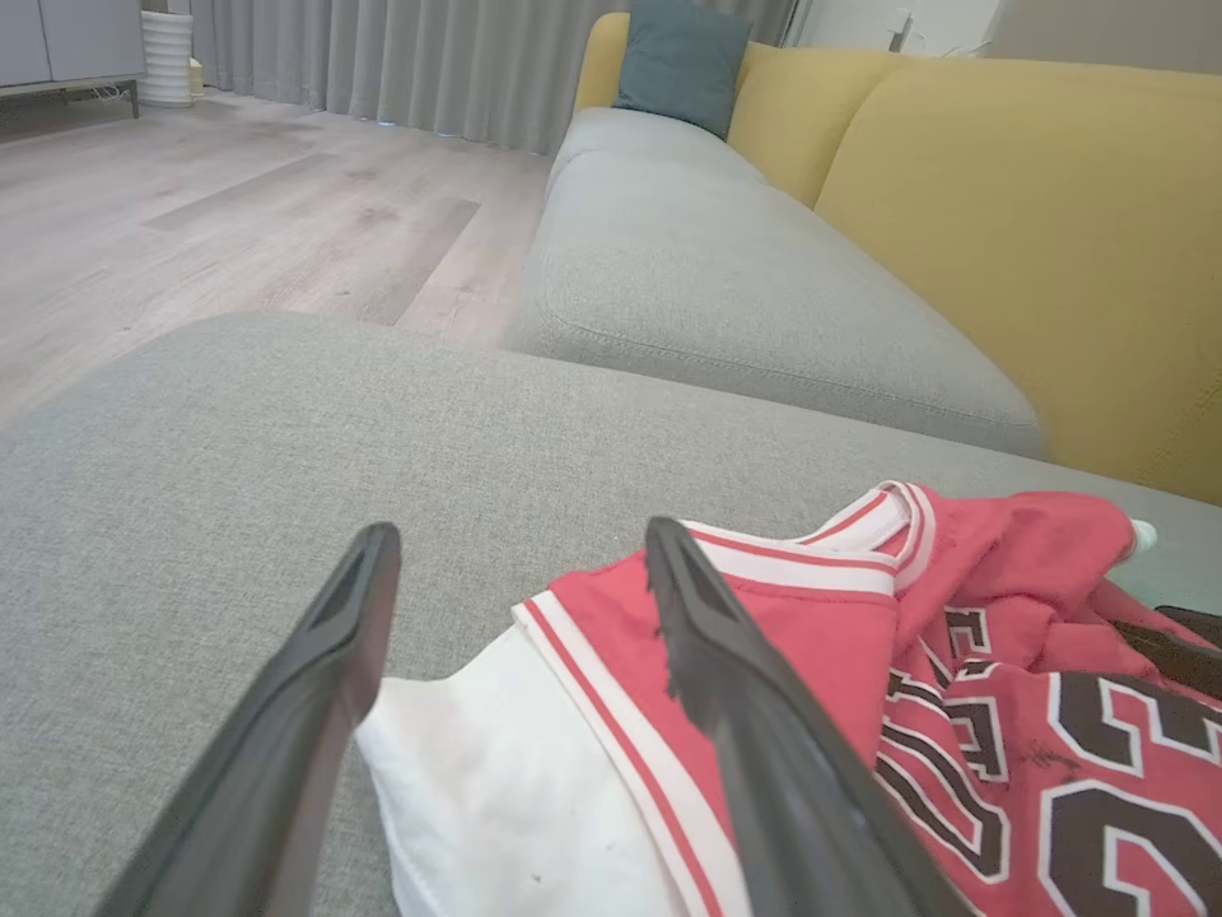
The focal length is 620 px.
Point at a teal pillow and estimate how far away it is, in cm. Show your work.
Pixel: (686, 40)
Edges: (627, 53), (738, 77)
Size in the image = sqrt((738 - 627)**2 + (77 - 53)**2) = 114 px
True size ~ 42.9 cm
Distance from the camera = focal length * true size / size in the image = 620 * 42.9 / 114 = 233.3 cm
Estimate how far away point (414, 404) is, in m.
0.35
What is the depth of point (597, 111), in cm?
225.1
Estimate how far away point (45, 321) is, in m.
1.08
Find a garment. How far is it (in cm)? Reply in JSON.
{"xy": [1099, 797], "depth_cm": 16.4}
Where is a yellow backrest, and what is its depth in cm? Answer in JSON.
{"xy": [1094, 201], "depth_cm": 66.2}
